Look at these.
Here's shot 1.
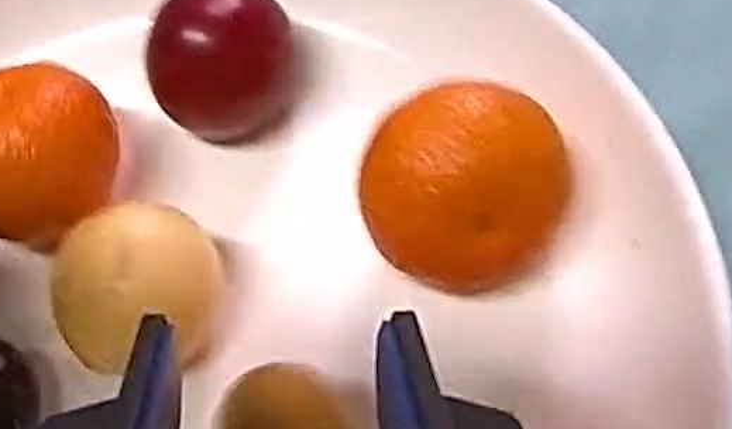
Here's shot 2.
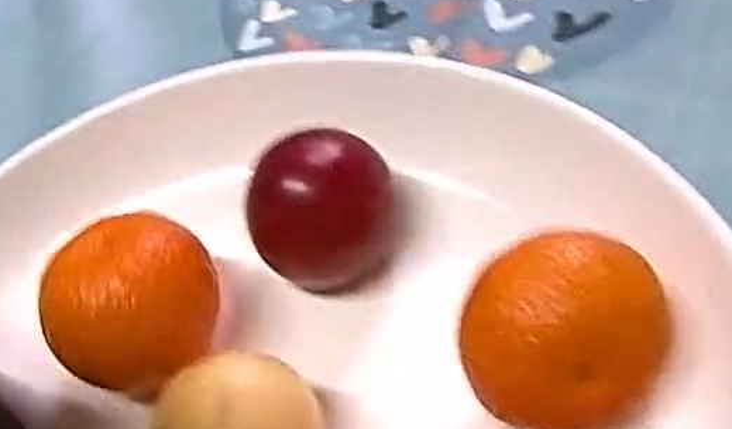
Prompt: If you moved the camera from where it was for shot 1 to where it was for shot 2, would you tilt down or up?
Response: up

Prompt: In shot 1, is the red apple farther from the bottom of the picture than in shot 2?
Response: yes

